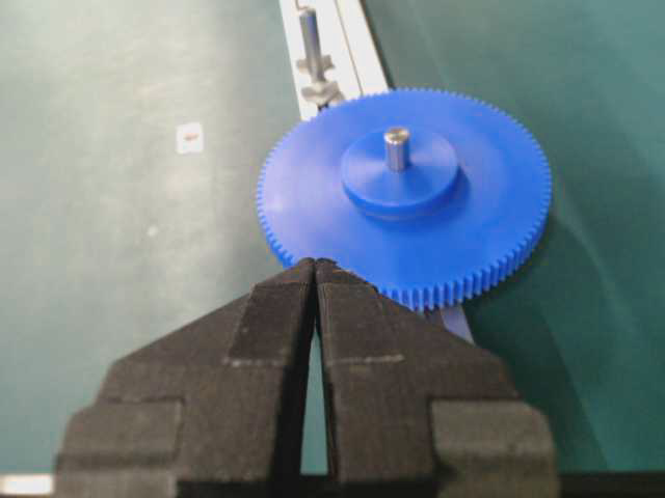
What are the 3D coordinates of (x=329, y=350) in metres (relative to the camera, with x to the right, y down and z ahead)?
(0.000, 0.013, 0.095)

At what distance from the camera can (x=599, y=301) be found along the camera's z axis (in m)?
0.342

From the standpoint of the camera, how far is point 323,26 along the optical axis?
514 mm

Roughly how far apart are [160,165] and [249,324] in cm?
36.4

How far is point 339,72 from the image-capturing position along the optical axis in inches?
18.69

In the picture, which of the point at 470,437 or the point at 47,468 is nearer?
the point at 470,437

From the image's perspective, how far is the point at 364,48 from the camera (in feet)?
1.606

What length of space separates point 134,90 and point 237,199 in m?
0.156

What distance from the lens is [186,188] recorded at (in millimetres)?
434

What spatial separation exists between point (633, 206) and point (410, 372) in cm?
33.9

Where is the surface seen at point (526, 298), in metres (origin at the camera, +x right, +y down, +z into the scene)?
(0.102, 0.020, 0.348)

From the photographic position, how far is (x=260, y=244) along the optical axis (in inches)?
15.56

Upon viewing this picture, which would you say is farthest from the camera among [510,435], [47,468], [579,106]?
[579,106]

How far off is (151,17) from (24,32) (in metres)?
0.114

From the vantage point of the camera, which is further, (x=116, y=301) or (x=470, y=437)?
(x=116, y=301)

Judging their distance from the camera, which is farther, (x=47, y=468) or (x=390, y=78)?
(x=390, y=78)

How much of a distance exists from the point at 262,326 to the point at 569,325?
263 millimetres

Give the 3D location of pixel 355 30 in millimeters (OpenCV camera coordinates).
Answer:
(21, -171, 505)

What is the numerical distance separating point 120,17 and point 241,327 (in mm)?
554

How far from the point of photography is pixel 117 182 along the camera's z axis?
1.463 ft

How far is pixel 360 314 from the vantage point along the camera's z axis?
0.108m

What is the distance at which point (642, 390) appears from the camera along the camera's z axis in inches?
12.11

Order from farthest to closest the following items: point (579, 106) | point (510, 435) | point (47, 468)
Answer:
point (579, 106) → point (47, 468) → point (510, 435)
